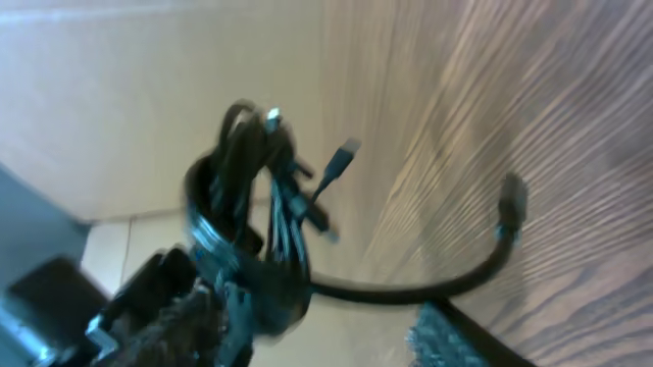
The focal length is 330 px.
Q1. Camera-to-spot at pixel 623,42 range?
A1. Around 13.1 centimetres

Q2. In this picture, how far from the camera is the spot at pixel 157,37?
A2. Around 58.7 centimetres

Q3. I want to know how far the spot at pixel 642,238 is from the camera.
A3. Around 13.7 centimetres

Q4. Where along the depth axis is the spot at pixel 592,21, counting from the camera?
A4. Around 14.1 centimetres

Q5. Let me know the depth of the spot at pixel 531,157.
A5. Around 18.7 centimetres

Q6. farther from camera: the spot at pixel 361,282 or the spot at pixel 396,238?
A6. The spot at pixel 361,282

